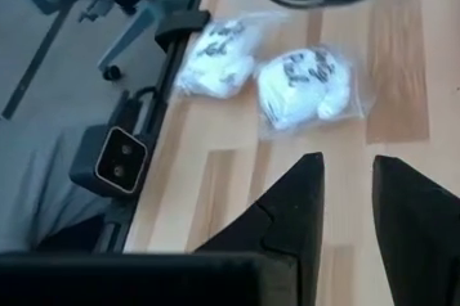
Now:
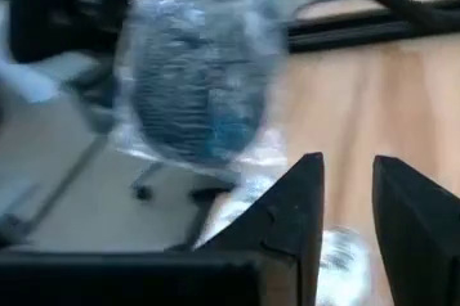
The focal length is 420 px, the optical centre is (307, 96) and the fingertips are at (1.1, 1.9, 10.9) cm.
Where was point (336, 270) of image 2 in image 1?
[316, 81]
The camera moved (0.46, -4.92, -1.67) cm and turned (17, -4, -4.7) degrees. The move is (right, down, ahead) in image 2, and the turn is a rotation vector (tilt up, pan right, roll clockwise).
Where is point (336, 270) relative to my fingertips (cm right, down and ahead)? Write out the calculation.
In image 1: (316, 81)
Lens distortion: small
Without the rotation = (316, 81) rotated by (-17, 4, 4.7) degrees = (342, 210)
Disparity in y = 210 - 270 = -60 px
Pixels from centre = 210 - 96 = 114 px
Depth = (focal length * move down - pixels from centre * move ahead) / disparity = (420 * (-4.92) - 114 * (-1.67)) / (-60) = (-2066.4 - (-190.38)) / (-60) = -1876.02 / (-60) = 31.3 cm
Right of the camera = (x - centre x) * depth / focal length = (336 - 307) * 31.3 / 420 = 2.2 cm
Down from the camera = (y - centre y) * depth / focal length = (270 - 96) * 31.3 / 420 = 13.0 cm
From the fingertips = (right, down, depth) - fingertips = (2.2, 13.0, 31.3) - (1.1, 1.9, 10.9) = (1.1, 11.1, 20.4) cm
Between the fingers? no
